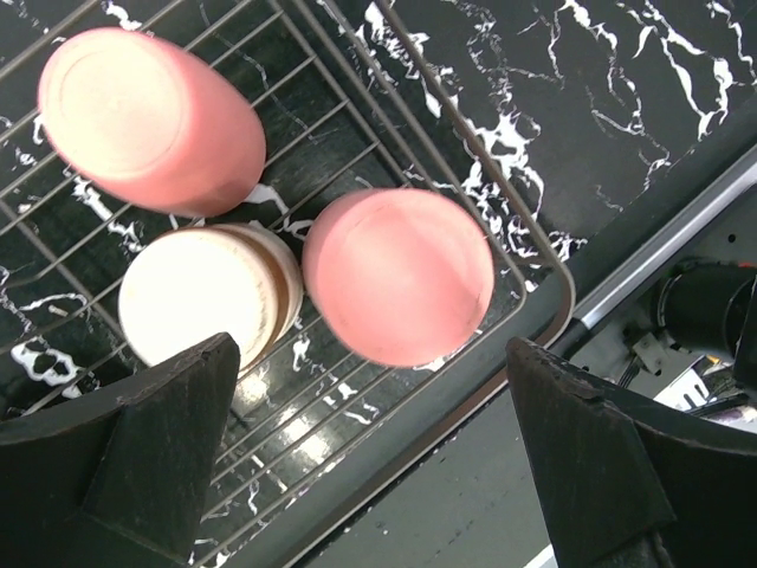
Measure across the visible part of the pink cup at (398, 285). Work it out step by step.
Physical size ≈ 5.9 cm
Edge pixels: (398, 189), (398, 366)
Size in pixels = 366 - 189 = 177 px
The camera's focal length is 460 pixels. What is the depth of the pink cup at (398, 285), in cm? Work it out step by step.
Depth = focal length · physical size / size in pixels = 460 · 5.9 / 177 = 15.3 cm
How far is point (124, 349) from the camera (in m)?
0.296
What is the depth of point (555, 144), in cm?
31.1
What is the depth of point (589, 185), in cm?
31.7
